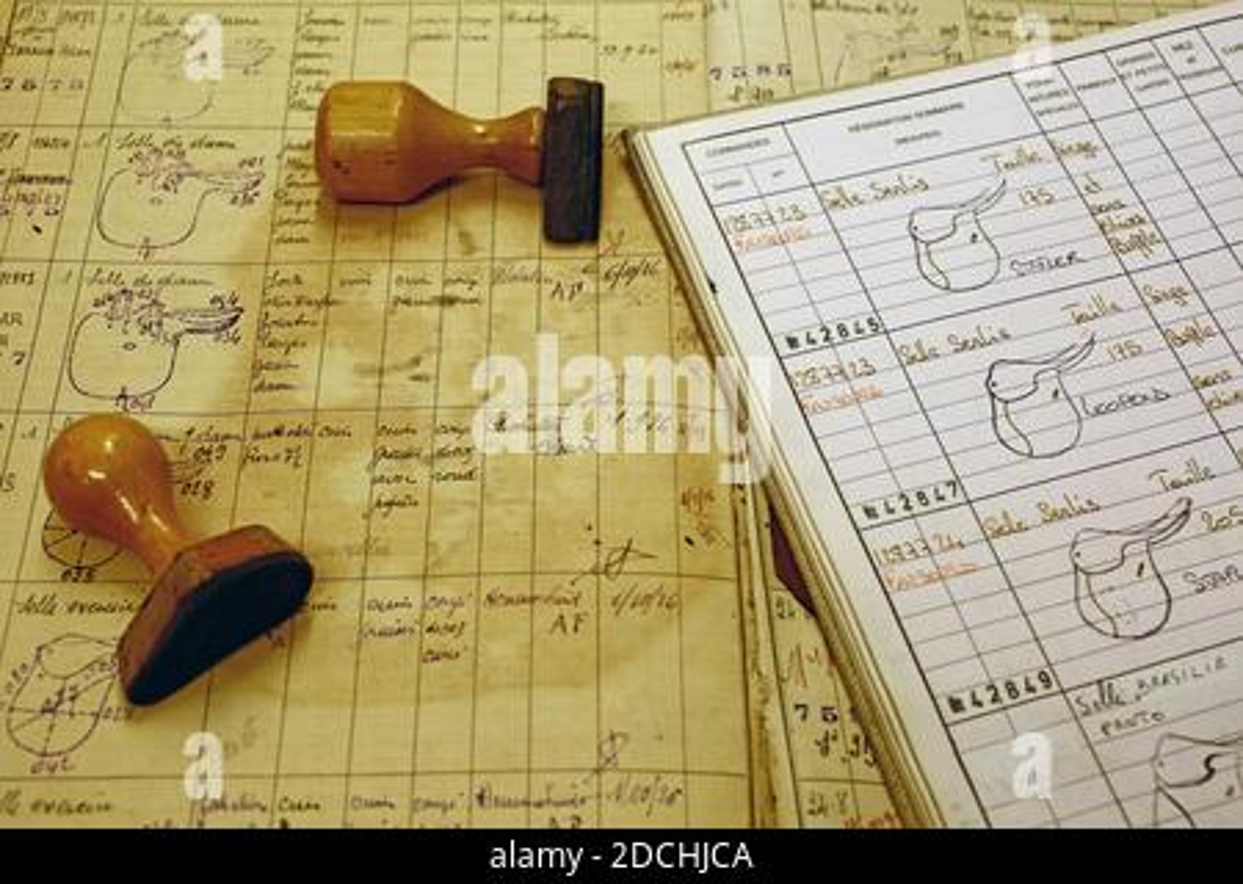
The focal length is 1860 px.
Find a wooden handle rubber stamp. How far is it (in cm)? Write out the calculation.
Position in the image: (183, 567)
Opposite edges: (70, 426), (238, 647)
Apparent span = √((238 - 70)² + (647 - 426)²) = 278 px
Actual span ≈ 7.4 cm
Distance from the camera = focal length · actual span / apparent span = 1860 · 7.4 / 278 = 49.5 cm
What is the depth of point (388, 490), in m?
0.532
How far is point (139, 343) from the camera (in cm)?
55.2
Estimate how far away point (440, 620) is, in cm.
51.4
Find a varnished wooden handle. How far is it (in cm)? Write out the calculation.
Position in the image: (412, 142)
Opposite edges: (316, 139), (542, 145)
Apparent span = √((542 - 316)² + (145 - 139)²) = 226 px
Actual span ≈ 6.9 cm
Distance from the camera = focal length · actual span / apparent span = 1860 · 6.9 / 226 = 56.8 cm
